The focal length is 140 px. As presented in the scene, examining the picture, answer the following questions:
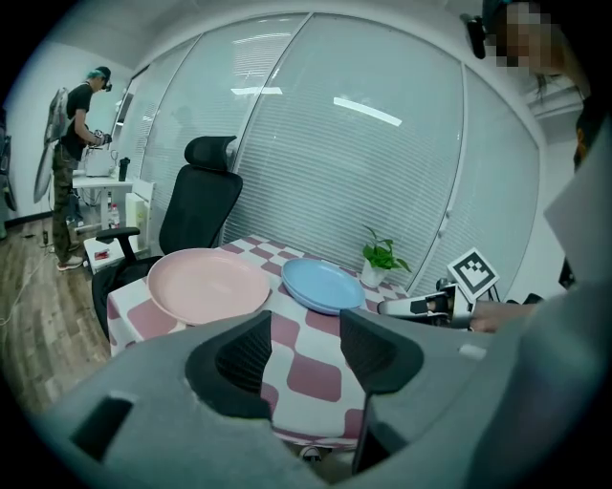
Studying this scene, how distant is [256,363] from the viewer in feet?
0.222

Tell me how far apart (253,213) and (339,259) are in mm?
495

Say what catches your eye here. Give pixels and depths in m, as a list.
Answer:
- pink plate (208, 284): 0.282 m

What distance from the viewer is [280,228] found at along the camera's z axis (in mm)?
708

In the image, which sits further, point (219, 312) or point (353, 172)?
point (353, 172)

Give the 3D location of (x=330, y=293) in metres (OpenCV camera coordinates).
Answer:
(0.071, 0.152, 0.406)

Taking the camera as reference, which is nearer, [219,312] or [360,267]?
[219,312]

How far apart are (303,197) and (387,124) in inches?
21.51

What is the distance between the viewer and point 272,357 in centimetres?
18.5

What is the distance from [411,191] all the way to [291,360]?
30.69 inches

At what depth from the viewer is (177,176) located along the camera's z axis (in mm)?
613

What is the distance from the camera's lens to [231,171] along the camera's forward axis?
0.649m

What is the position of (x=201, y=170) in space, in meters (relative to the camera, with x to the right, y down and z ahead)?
(-0.515, -0.354, 0.575)

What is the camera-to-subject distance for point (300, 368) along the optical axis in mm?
181

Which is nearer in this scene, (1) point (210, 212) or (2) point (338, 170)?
(1) point (210, 212)

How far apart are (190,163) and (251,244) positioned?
54.8 centimetres

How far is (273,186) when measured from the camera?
664mm

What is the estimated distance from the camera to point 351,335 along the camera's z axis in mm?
79
